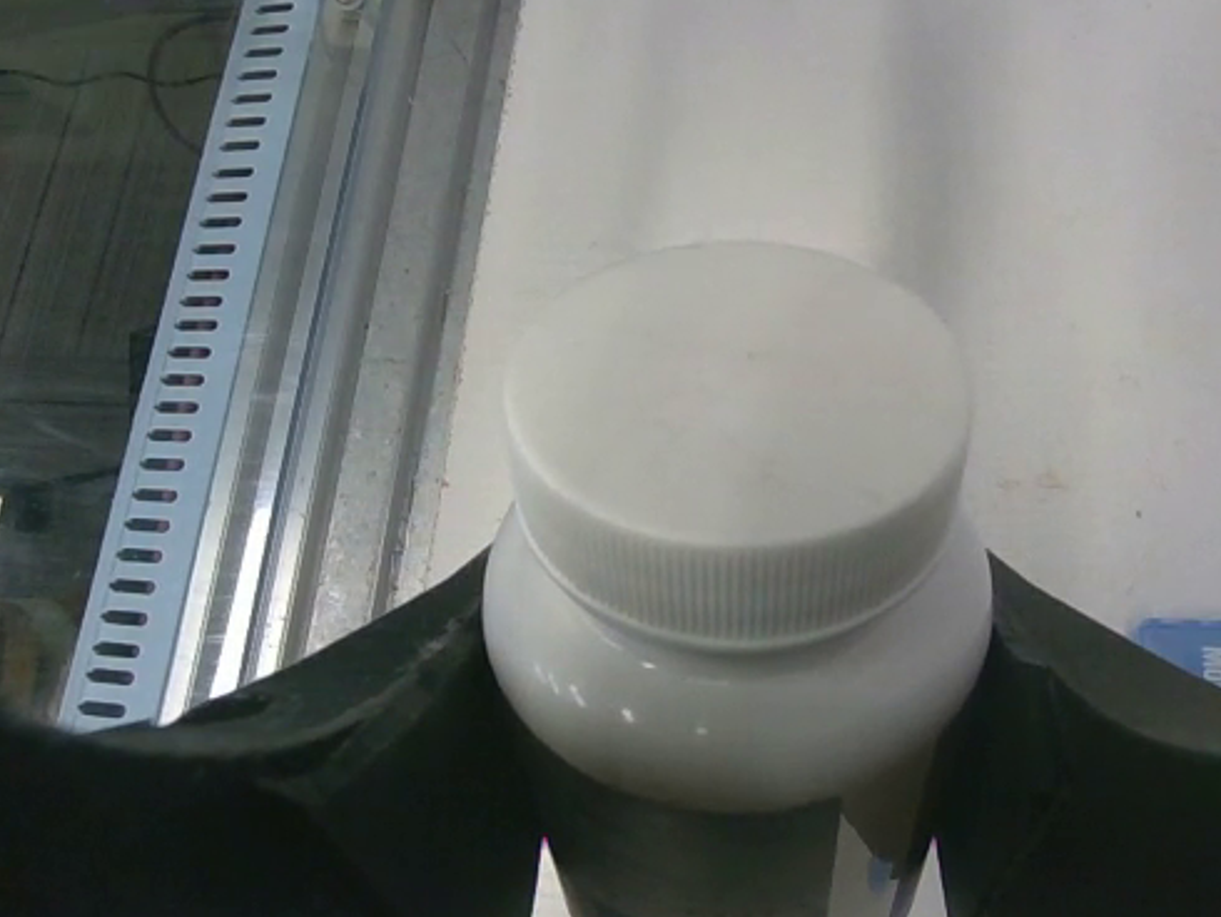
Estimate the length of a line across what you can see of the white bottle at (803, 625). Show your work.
True size ≈ 4.9 cm
Endpoints: (487, 625), (988, 625)
Size in pixels = 988 - 487 = 501 px
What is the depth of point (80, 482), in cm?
98.7
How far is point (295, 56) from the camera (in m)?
0.397
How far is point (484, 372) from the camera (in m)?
0.341
